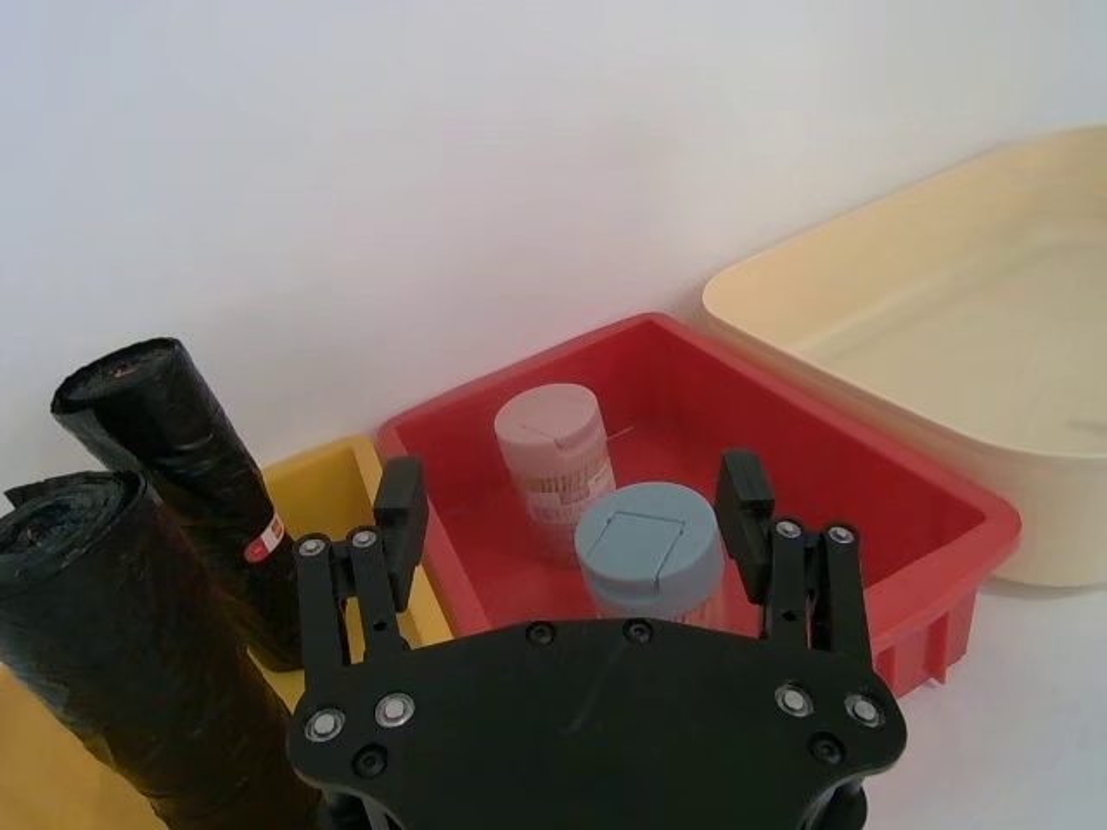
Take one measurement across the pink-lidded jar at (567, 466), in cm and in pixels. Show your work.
Real size ≈ 4.7 cm
Endpoints: (514, 483), (608, 454)
Size in the image = sqrt((608 - 514)^2 + (483 - 454)^2) = 98 px
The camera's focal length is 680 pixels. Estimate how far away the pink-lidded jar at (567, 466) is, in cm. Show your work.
Distance from the camera = focal length * real size / size in the image = 680 * 4.7 / 98 = 32.6 cm
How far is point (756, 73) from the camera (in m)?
0.413
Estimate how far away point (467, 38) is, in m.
0.329
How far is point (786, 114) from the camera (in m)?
0.433
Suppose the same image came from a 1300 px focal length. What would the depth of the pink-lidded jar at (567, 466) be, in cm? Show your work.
Distance from the camera = focal length * real size / size in the image = 1300 * 4.7 / 98 = 62.3 cm
